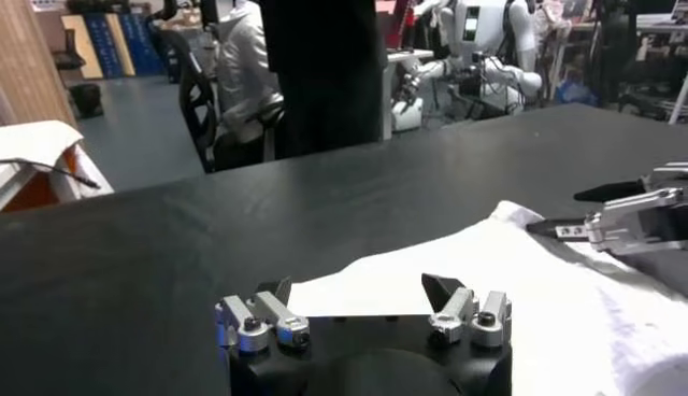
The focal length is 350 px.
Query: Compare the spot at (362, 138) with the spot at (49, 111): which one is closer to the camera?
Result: The spot at (362, 138)
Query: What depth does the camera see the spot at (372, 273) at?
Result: Roughly 332 mm
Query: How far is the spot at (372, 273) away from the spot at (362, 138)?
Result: Roughly 831 mm
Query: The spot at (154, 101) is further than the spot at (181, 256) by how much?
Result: Roughly 4113 mm
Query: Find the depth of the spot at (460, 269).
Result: Roughly 326 mm
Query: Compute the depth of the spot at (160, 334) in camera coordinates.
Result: Roughly 295 mm
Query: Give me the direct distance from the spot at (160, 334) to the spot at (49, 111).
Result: Roughly 2277 mm
